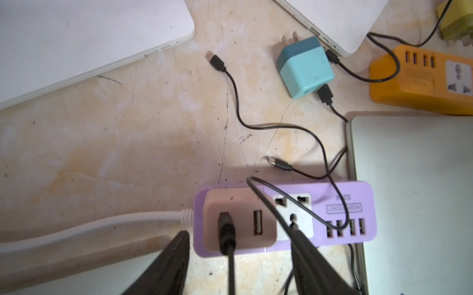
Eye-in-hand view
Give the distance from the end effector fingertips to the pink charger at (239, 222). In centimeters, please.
1.6cm
